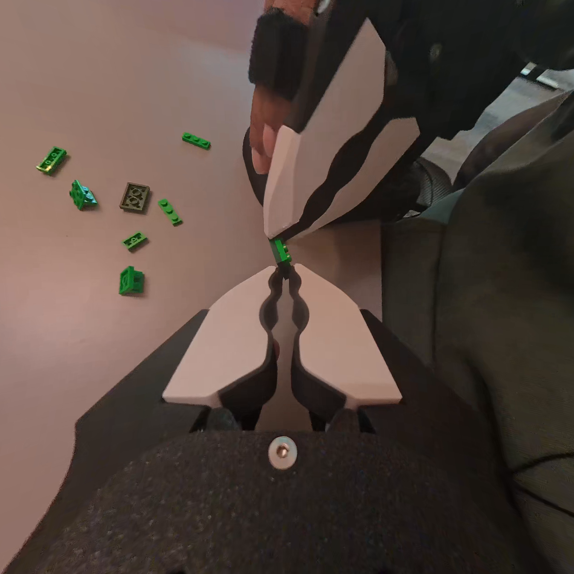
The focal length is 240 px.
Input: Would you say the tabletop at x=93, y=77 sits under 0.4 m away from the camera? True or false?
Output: True.
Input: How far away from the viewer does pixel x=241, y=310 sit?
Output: ~9.4 cm.
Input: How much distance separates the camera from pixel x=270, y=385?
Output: ~7.7 cm.
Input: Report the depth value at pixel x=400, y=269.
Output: ~21.3 cm.
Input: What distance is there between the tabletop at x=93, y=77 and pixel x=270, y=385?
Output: ~32.3 cm.
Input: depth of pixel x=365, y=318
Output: ~9.1 cm.
